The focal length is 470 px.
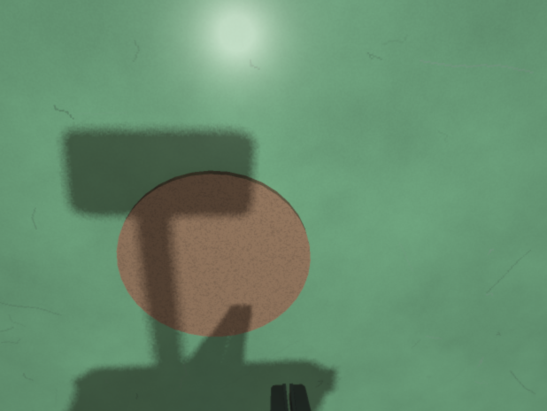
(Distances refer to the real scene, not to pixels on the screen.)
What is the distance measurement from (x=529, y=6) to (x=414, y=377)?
19.7cm

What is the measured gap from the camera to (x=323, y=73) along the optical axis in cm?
18.9

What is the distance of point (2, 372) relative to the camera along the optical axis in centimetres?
24.9

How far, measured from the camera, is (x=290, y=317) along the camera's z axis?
0.800 ft

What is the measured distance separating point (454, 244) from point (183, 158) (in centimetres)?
13.6

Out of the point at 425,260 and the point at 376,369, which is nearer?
the point at 425,260

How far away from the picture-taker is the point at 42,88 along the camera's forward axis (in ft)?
0.606

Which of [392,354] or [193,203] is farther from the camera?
[392,354]

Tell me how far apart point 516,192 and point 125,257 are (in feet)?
0.605

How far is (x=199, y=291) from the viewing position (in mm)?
228

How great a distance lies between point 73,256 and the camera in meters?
0.220

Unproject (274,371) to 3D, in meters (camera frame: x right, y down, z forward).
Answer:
(0.001, 0.092, 0.260)

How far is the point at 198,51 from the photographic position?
182mm

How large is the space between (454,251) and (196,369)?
5.92 inches

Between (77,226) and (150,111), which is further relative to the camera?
(77,226)

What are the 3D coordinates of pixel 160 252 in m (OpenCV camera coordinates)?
(-0.052, 0.022, 0.217)

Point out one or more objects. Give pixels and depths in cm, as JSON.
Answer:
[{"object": "coaster", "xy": [213, 253], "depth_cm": 21.9}]

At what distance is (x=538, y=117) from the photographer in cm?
20.3
